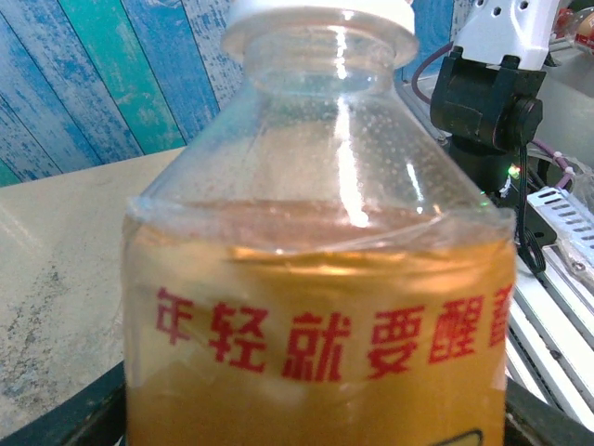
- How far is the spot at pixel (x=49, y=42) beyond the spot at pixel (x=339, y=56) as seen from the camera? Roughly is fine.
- 45 centimeters
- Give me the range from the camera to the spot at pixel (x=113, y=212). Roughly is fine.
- 50 centimeters
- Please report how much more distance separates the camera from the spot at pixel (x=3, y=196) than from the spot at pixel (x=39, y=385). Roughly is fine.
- 26 centimeters
